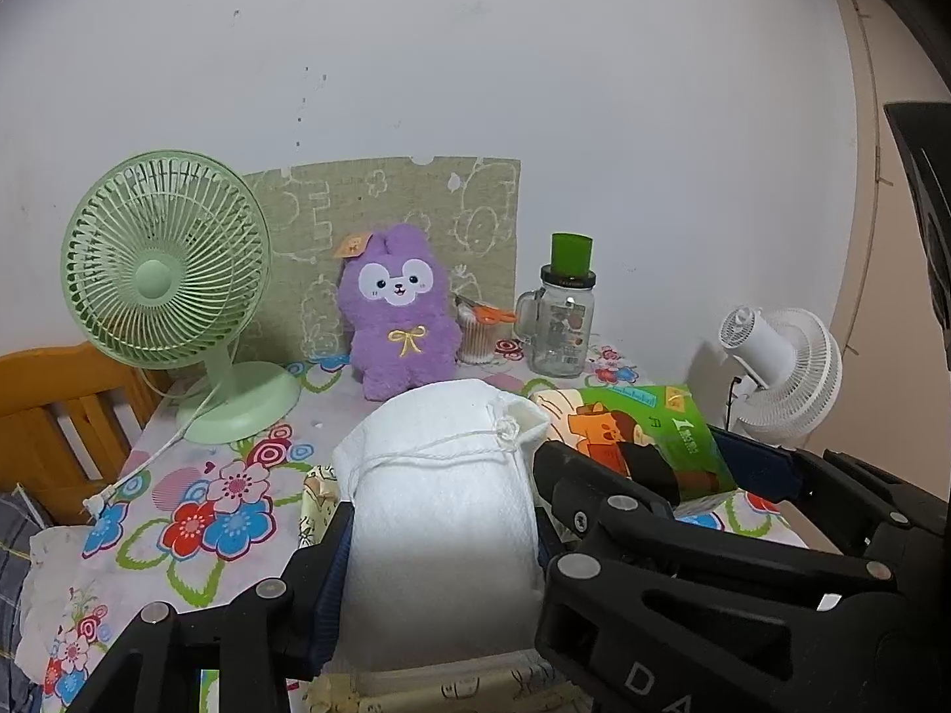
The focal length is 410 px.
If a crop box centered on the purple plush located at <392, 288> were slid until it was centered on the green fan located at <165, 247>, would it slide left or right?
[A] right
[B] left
B
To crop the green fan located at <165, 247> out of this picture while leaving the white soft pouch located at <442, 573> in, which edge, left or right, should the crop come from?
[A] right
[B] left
B
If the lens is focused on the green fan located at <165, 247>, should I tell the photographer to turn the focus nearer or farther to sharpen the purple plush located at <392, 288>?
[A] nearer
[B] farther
B
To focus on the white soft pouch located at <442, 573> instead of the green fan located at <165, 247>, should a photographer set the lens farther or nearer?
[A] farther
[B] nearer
B
